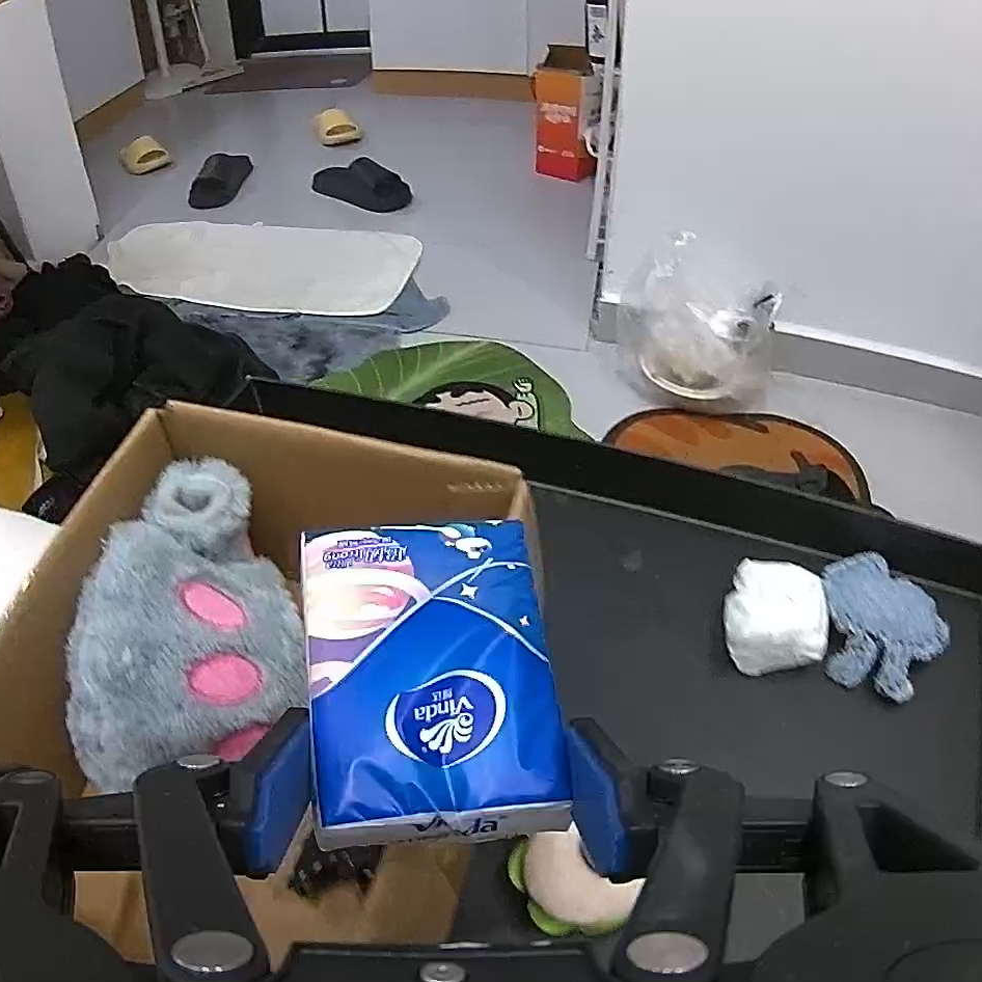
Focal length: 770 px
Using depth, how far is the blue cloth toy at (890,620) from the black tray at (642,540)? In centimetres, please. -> approx. 12.5 cm
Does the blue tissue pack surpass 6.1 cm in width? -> no
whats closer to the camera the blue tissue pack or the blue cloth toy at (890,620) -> the blue tissue pack
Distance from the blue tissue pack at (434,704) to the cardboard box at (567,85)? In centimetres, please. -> approx. 172.6 cm
